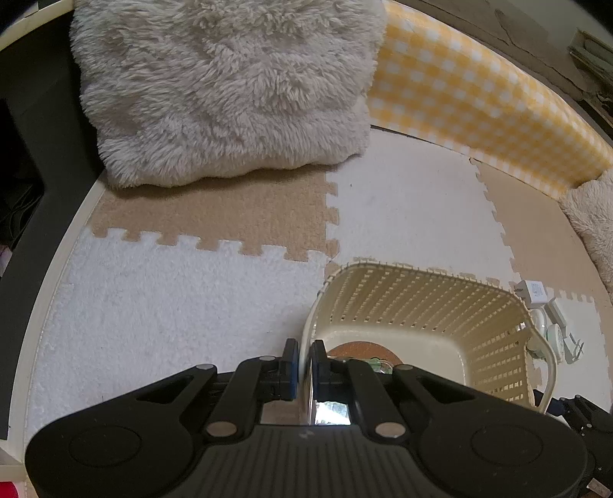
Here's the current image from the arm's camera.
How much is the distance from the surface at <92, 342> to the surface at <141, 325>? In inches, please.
2.3
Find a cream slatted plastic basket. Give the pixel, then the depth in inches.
<418, 303>, 9.1 in
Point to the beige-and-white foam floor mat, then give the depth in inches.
<172, 291>, 9.9 in
